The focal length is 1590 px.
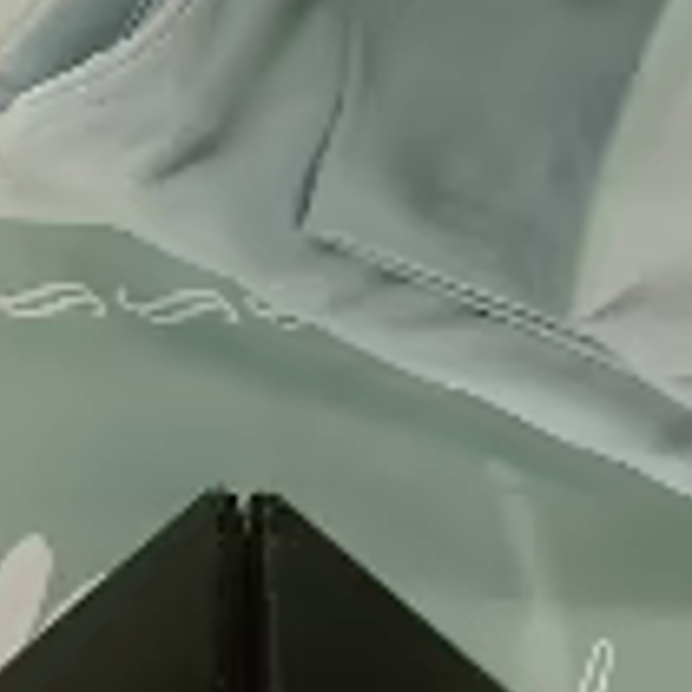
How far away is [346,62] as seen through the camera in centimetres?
41.4

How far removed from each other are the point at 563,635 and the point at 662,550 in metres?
0.041

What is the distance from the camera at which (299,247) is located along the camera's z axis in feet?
1.346

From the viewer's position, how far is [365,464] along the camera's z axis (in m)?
0.422

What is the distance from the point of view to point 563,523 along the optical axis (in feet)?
1.474

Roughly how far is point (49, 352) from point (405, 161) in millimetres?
105

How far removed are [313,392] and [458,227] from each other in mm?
58

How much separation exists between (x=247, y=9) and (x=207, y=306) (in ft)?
0.251

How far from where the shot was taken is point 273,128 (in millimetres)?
407

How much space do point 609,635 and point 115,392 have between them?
0.162m

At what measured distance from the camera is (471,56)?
419mm

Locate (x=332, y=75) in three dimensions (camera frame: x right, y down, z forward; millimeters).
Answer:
(-3, -71, 414)

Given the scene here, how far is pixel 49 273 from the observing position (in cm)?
38.5

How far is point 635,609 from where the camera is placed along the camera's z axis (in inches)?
18.07

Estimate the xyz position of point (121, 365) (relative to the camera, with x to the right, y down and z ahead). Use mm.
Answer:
(-56, 5, 392)

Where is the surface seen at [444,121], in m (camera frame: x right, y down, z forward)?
(0.026, -0.059, 0.417)

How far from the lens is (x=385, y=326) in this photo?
1.377ft

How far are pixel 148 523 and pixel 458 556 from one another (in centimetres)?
9.0
